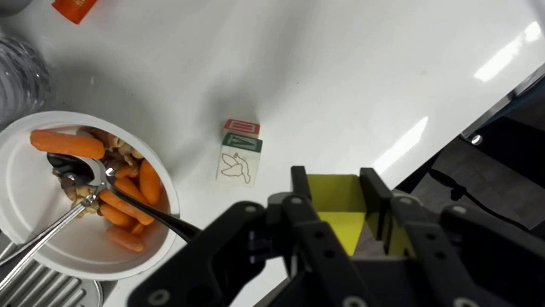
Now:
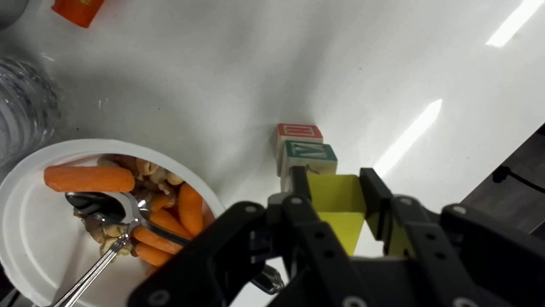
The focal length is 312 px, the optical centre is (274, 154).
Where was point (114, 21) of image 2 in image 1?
[102, 20]
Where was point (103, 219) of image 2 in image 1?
[73, 178]
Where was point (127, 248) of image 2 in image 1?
[94, 207]
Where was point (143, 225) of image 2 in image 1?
[108, 189]
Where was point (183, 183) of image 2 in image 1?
[143, 158]
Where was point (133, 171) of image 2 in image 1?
[104, 143]
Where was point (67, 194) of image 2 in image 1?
[48, 155]
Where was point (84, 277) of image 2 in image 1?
[54, 224]
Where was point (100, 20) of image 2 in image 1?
[91, 18]
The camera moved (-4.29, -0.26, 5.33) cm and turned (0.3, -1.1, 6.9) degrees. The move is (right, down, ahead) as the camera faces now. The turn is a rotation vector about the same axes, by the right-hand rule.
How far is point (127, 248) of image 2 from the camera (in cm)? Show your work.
In image 1: (94, 207)
Lens distortion: small
Without the rotation = (94, 207) rotated by (-0.3, 1.1, -6.9) degrees = (109, 229)
Parallax in y = 229 - 248 = -19 px
Pixels from centre = 229 - 154 = 75 px
Depth = (focal length × move down - pixels from centre × move ahead) / parallax = (312 × (-0.26) - 75 × 5.33) / (-19) = (-81.12 - 399.75) / (-19) = -480.87 / (-19) = 25.3 cm
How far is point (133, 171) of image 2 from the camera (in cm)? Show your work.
In image 1: (104, 143)
Lens distortion: small
Without the rotation = (104, 143) rotated by (-0.3, 1.1, -6.9) degrees = (112, 165)
Parallax in x = 112 - 133 = -21 px
Pixels from centre = 112 - 274 = -162 px
Depth = (focal length × move right - pixels from centre × move ahead) / parallax = (312 × (-4.29) - (-162) × 5.33) / (-21) = (-1338.48 - (-863.46)) / (-21) = -475.02 / (-21) = 22.6 cm
